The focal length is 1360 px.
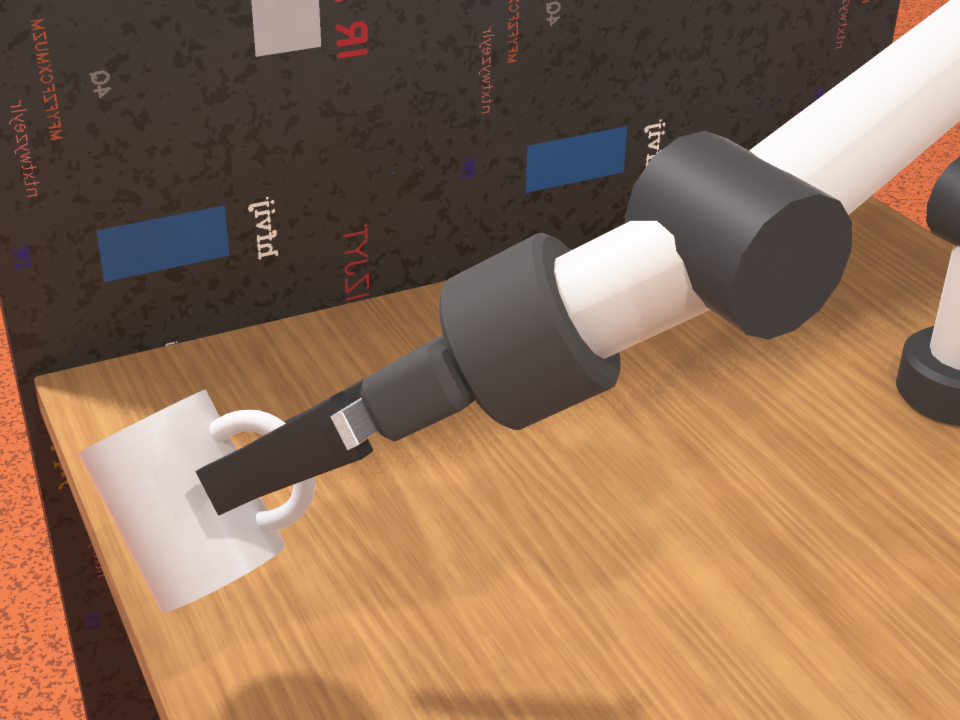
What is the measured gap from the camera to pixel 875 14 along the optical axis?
1108 millimetres

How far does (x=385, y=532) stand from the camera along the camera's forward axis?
31.44 inches

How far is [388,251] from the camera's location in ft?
3.309

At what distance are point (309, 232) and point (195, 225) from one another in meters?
0.084

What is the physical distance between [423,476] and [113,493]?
0.265 metres

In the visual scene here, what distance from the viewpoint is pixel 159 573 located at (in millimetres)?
614

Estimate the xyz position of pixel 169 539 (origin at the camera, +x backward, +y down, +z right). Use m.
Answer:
(-0.608, 0.080, -0.139)

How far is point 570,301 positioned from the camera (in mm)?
541

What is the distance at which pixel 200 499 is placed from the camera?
610 millimetres

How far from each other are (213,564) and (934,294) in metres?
0.652

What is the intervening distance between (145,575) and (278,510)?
6.8 cm

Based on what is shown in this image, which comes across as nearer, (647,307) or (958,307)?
(647,307)

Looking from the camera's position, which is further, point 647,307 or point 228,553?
point 228,553

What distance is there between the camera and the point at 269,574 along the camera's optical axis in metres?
0.767

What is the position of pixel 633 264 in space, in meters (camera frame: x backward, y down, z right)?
(-0.531, -0.037, 0.060)

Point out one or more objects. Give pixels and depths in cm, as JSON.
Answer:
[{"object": "mug", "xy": [179, 504], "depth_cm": 60.7}]

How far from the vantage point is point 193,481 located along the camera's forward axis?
24.02 inches

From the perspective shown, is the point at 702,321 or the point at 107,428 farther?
the point at 702,321
